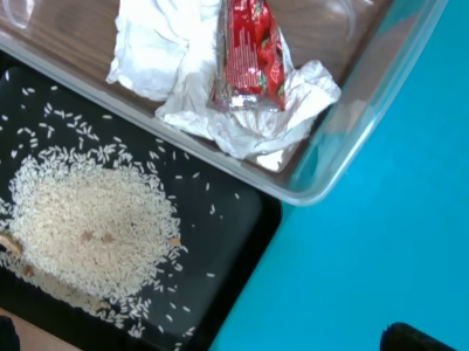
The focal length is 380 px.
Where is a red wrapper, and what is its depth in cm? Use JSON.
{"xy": [250, 77], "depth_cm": 26.2}
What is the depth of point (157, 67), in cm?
30.0
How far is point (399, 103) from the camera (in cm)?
30.8
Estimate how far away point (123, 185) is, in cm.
32.2
